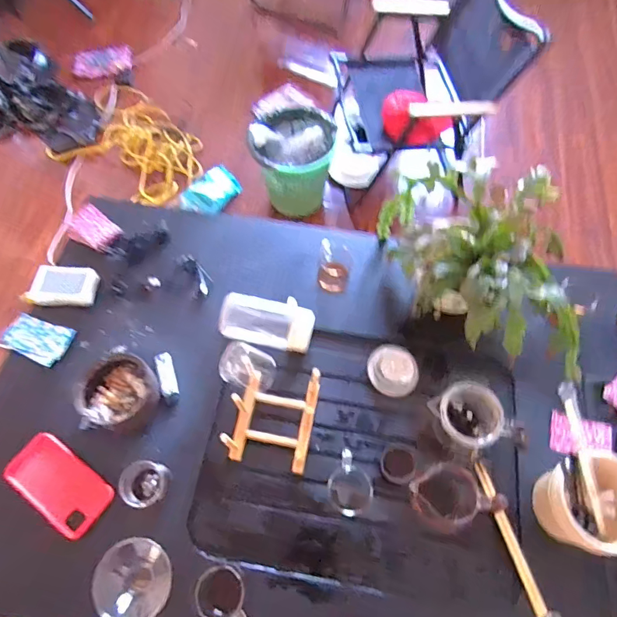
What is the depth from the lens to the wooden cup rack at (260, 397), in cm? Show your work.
Edge pixels: (316, 368), (294, 474)
Physical size across the line of sight ≈ 16.1 cm
Apparent size = √((316 - 294)² + (474 - 368)²) = 108 px
Focal length ≈ 440 px
Depth = focal length · physical size / apparent size = 440 · 16.1 / 108 = 65.6 cm
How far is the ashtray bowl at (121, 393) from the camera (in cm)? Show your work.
Edge pixels: (74, 393), (160, 393)
Physical size across the line of sight ≈ 13.1 cm
Apparent size = 160 - 74 = 86 px
Depth = focal length · physical size / apparent size = 440 · 13.1 / 86 = 67.0 cm
